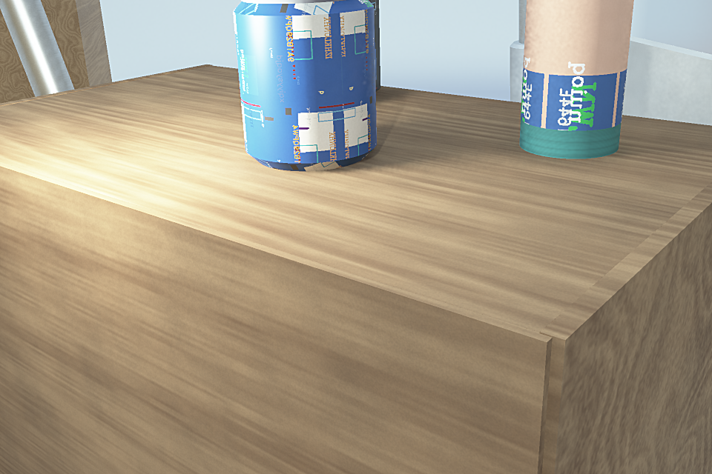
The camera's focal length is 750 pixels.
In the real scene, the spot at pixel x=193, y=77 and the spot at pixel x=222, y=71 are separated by 0.03 metres, point to point.
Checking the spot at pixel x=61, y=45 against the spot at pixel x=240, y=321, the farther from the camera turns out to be the spot at pixel x=61, y=45.
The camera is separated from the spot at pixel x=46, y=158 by 0.42 metres.
